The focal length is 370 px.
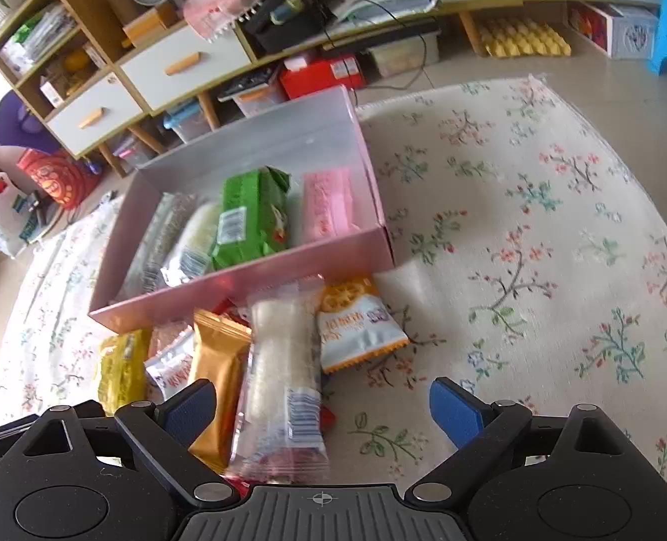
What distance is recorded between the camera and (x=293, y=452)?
16.6cm

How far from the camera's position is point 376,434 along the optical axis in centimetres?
19.0

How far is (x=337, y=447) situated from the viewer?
0.631 feet

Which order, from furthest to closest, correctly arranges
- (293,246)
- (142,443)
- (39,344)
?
(39,344)
(293,246)
(142,443)

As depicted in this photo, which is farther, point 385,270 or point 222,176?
point 222,176

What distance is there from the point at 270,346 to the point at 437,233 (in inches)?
5.39

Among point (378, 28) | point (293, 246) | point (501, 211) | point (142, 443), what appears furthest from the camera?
point (378, 28)

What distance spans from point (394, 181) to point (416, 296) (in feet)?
0.355

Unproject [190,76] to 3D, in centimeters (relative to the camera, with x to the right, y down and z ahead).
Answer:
(-40.5, -56.6, 92.0)

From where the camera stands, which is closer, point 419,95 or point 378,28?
point 419,95

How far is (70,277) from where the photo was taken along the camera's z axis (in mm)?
382

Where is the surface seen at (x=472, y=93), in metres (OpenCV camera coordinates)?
(0.142, -0.183, 0.334)

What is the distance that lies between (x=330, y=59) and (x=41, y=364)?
3.175ft

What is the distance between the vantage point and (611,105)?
2.254 ft

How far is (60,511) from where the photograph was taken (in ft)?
0.128

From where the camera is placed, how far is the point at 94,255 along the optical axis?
38.6cm

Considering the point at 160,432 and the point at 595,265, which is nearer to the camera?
the point at 160,432

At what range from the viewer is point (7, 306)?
46.12 inches

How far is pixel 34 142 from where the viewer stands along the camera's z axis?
99.3 cm

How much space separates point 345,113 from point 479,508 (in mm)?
358

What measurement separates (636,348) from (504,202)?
0.453ft

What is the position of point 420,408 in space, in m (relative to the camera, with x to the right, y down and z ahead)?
(0.048, 0.075, 0.191)

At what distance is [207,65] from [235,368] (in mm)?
988
